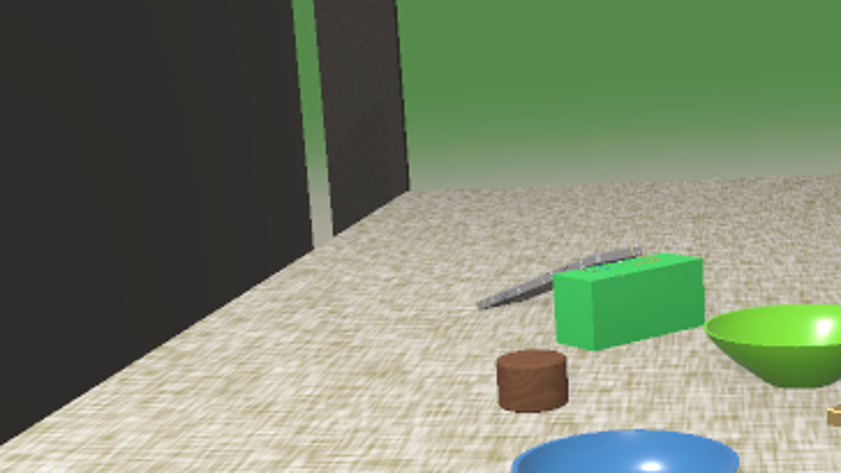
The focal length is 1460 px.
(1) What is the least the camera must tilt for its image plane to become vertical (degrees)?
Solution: ~9 deg.
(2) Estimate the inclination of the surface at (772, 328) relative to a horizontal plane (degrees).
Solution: ~45 deg.
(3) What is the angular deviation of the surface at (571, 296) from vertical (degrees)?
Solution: ~0 deg.
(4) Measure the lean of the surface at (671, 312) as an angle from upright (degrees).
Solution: ~0 deg.
